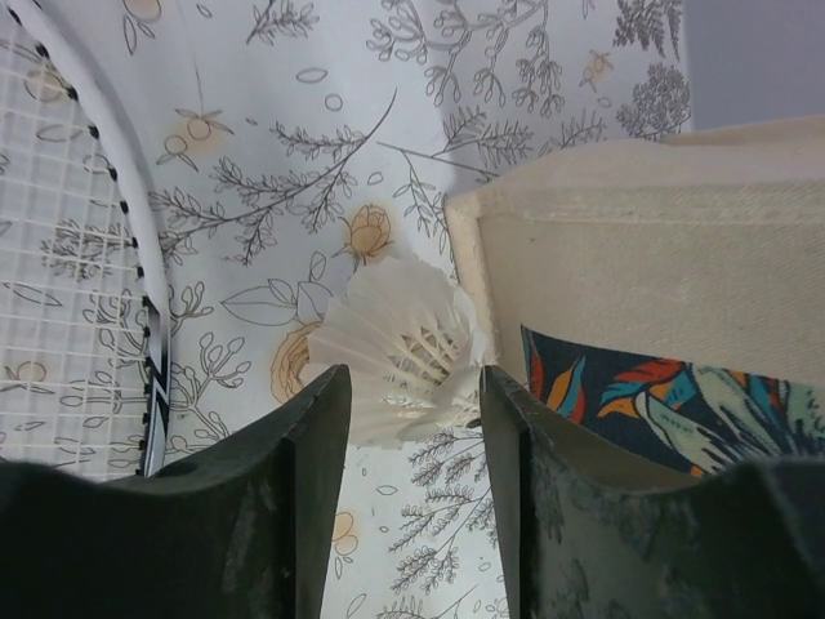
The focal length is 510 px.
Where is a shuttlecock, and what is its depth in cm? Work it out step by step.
Location: (405, 332)
Opposite edges: (359, 268), (425, 437)
Size in the image = sqrt((425 - 359)^2 + (437 - 268)^2) = 181 px
Actual size: about 6.4 cm
Distance from the camera = focal length * actual size / size in the image = 510 * 6.4 / 181 = 18.0 cm
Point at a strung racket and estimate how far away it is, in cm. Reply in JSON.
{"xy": [84, 295], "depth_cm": 15.0}
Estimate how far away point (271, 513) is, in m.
0.075
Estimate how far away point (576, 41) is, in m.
0.235
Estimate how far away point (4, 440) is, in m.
0.144
